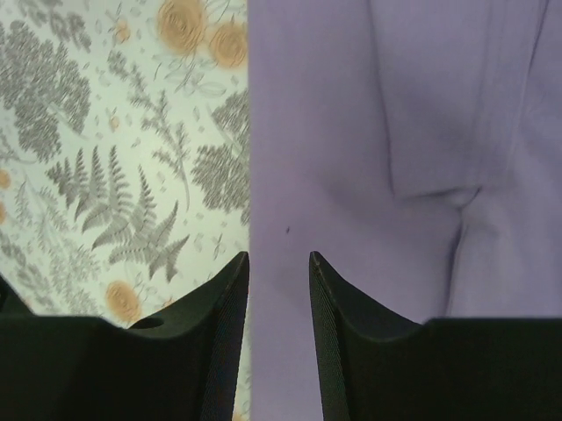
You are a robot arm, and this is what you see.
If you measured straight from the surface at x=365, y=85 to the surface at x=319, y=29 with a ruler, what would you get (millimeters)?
44 millimeters
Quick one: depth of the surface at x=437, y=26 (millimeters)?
182 millimeters
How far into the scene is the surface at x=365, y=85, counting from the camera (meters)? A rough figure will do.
0.20 meters
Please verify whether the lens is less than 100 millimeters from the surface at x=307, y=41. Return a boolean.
False
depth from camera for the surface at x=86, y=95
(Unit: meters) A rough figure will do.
0.28 meters
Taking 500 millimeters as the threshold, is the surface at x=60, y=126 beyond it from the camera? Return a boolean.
False
